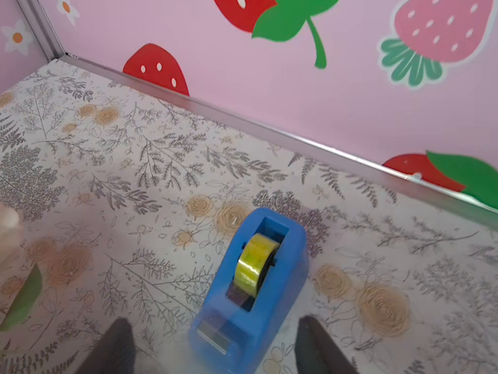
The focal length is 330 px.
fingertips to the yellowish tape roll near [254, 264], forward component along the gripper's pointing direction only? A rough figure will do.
0.12 m
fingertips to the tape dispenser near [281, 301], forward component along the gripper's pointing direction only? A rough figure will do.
0.11 m
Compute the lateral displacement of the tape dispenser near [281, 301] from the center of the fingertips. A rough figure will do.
right by 0.05 m
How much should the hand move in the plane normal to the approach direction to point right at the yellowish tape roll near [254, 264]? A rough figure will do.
right by 0.03 m and down by 0.09 m
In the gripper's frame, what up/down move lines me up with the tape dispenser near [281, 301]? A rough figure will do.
down by 0.12 m
